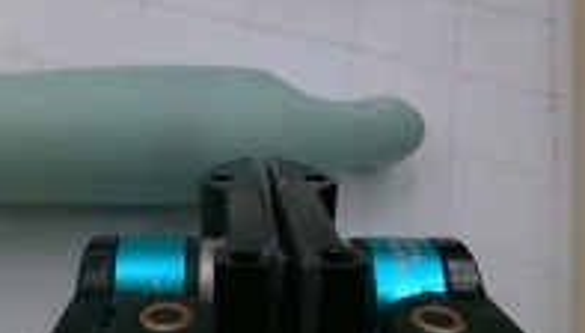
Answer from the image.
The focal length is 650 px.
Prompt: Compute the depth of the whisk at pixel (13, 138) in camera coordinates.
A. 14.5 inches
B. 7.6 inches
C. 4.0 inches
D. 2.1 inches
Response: C.

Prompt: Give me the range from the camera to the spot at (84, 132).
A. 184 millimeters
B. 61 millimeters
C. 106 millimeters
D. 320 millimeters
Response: C.

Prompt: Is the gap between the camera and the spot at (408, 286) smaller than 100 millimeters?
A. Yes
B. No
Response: A.

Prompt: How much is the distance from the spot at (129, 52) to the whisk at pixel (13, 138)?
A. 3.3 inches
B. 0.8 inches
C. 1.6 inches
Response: C.

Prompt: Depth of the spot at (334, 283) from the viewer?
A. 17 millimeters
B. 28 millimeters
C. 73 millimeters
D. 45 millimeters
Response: C.

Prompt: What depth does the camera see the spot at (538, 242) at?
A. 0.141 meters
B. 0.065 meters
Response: A.

